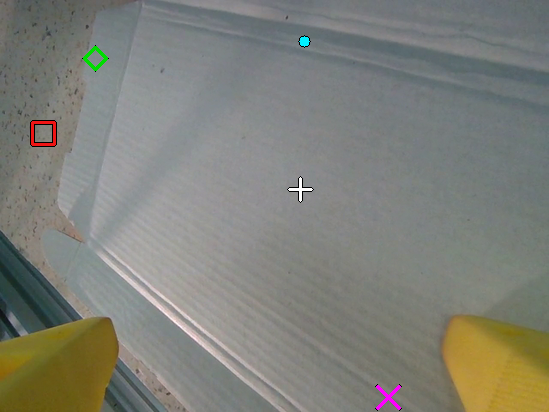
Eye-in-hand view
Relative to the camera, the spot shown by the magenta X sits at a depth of 104 millimeters.
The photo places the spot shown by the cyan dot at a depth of 117 millimeters.
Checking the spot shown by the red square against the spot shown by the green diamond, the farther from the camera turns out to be the spot shown by the red square.
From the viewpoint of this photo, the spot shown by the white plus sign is 118 millimeters away.
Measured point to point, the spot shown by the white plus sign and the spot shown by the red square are 185 millimeters apart.
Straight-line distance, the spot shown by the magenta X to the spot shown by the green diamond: 207 millimeters.
